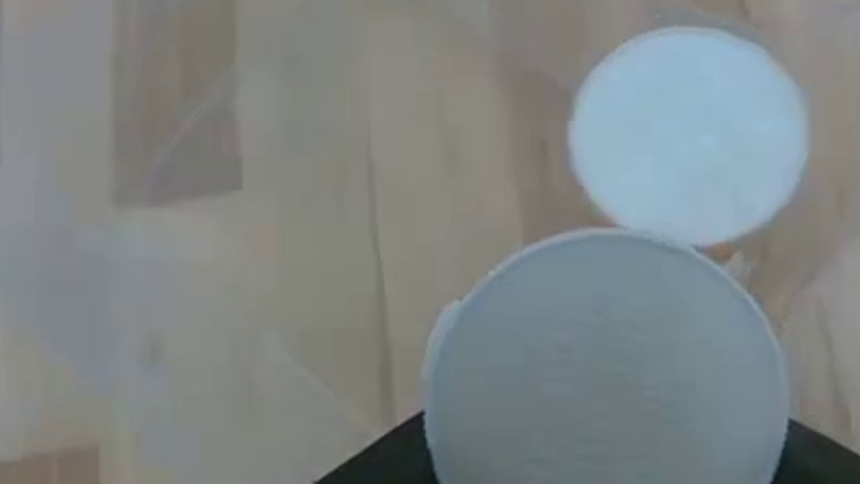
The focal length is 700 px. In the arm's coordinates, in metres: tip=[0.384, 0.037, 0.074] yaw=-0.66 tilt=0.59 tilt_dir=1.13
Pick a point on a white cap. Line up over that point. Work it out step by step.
White cap: pixel (606, 374)
Where the gripper would land: (592, 425)
Offset right in the picture ~ 0.003 m
Offset up in the picture ~ 0.005 m
Picture right, in the arm's axes = (cos(yaw), sin(yaw)) = (cos(-0.66), sin(-0.66)) = (0.790, -0.613)
Picture up, in the arm's axes = (-sin(yaw), cos(yaw)) = (0.613, 0.790)
Move = offset right * picture right + offset up * picture up = 0.003 * (0.790, -0.613) + 0.005 * (0.613, 0.790) = (0.005, 0.002) m
Goal = tip + move = (0.384, 0.037) + (0.005, 0.002) = (0.389, 0.039) m
Distance to move = sqrt(0.005**2 + 0.002**2) = 0.005 m
Lined up to begin with (within 0.02 m)? 0.005 < 0.02, so yes
